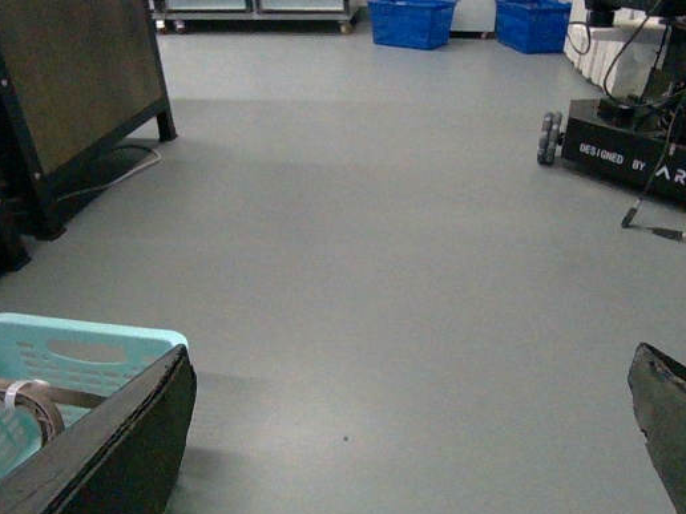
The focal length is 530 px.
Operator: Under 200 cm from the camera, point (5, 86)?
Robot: Yes.
